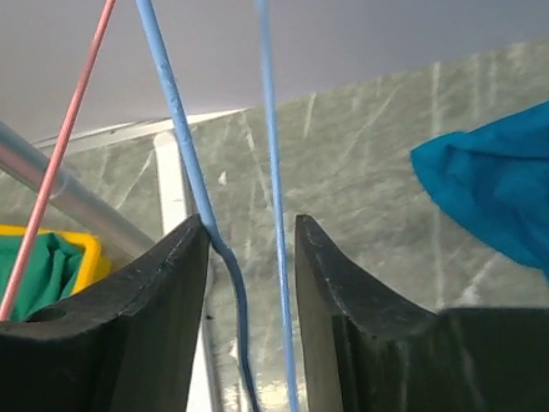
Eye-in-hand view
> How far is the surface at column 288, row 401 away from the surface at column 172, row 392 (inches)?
~15.7 in
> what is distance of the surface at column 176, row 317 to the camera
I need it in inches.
~3.9 in
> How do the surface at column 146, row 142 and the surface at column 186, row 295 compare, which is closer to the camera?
The surface at column 186, row 295
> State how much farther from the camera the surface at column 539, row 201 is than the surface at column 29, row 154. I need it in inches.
~7.3 in
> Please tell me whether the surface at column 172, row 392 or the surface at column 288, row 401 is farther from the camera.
The surface at column 288, row 401
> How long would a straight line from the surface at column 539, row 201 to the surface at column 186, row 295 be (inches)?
~17.7 in
